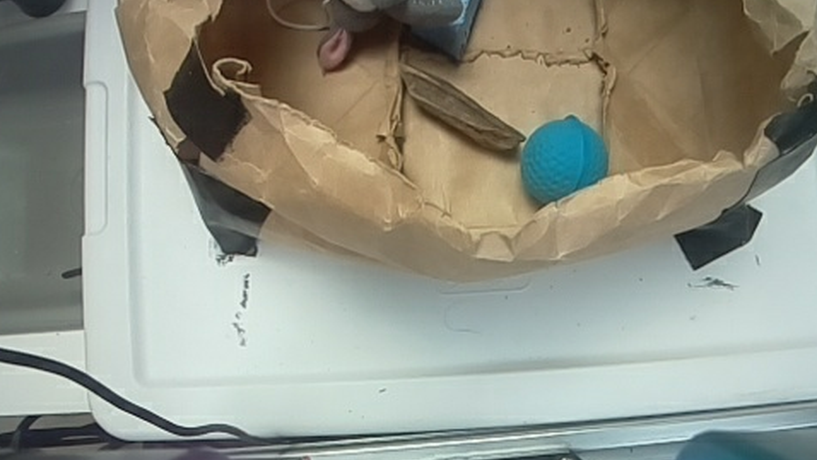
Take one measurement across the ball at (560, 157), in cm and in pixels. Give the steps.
Real span: about 3.8 cm
Edges: (521, 175), (601, 140)
Span in pixels = sqrt((601 - 521)^2 + (175 - 140)^2) = 87 px
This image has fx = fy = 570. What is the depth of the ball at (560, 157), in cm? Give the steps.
Distance from the camera = focal length * real span / span in pixels = 570 * 3.8 / 87 = 24.9 cm
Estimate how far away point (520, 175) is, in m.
0.28
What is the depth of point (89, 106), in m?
0.30
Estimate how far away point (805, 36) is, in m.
0.18
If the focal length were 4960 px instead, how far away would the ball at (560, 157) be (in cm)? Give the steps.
Distance from the camera = focal length * real span / span in pixels = 4960 * 3.8 / 87 = 216.6 cm
